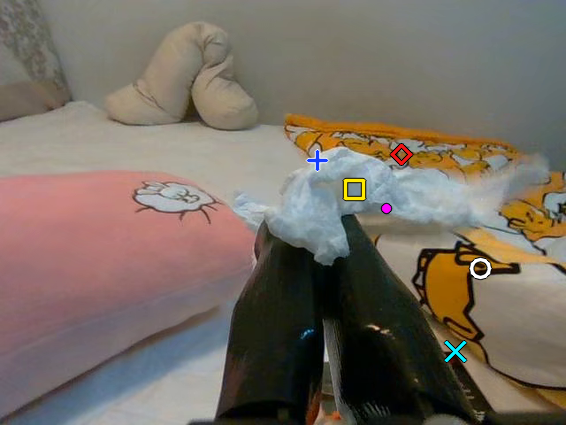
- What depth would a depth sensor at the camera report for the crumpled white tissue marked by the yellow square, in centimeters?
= 8.0
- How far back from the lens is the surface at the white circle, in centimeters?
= 32.9
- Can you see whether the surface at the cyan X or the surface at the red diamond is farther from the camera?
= surface at the red diamond
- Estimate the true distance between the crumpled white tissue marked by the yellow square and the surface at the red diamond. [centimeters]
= 92.0
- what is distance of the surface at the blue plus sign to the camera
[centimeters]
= 8.4
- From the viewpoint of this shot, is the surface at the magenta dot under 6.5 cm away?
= no
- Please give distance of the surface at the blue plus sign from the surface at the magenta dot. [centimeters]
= 2.0
